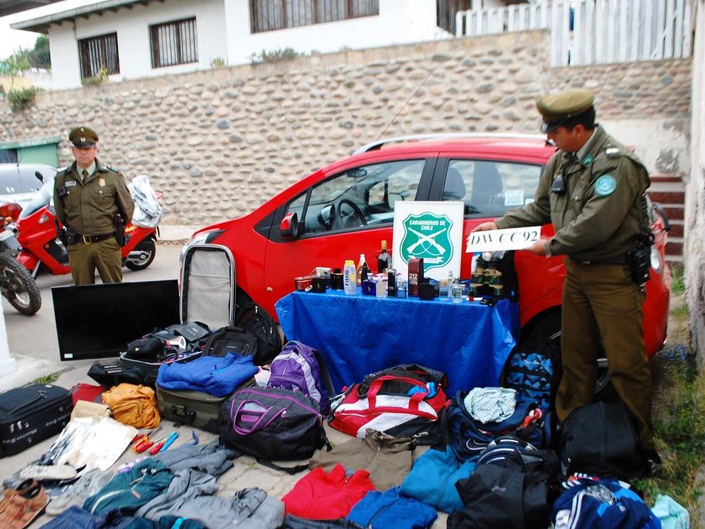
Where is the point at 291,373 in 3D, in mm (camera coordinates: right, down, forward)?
(-425, 758, 4001)

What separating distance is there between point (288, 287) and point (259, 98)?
6.58 meters

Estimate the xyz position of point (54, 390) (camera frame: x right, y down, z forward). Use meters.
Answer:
(-2.10, 0.89, 4.02)

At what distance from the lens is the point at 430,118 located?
9.23 m

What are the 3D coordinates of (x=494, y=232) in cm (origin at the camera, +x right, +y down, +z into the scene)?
(87, -20, 356)

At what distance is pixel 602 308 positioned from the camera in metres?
3.21

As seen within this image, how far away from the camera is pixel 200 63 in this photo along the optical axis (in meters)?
13.6

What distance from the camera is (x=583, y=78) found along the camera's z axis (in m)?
8.34

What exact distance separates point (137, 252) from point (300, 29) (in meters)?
5.52

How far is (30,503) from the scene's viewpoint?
3.05 meters

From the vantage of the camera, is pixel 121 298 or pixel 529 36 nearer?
pixel 121 298

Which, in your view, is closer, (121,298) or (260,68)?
(121,298)

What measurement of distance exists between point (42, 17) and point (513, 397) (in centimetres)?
1602

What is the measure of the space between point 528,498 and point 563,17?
7835 mm

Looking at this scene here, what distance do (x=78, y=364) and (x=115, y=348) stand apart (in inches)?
22.0

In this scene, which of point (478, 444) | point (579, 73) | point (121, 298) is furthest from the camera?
point (579, 73)

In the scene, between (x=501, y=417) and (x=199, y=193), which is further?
(x=199, y=193)

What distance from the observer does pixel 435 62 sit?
29.8ft

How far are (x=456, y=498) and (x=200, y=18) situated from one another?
13229mm

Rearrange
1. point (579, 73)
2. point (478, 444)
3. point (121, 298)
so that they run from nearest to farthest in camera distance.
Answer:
point (478, 444) < point (121, 298) < point (579, 73)

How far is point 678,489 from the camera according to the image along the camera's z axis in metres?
2.91

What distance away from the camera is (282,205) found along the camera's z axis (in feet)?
15.8

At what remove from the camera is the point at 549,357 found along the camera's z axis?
147 inches
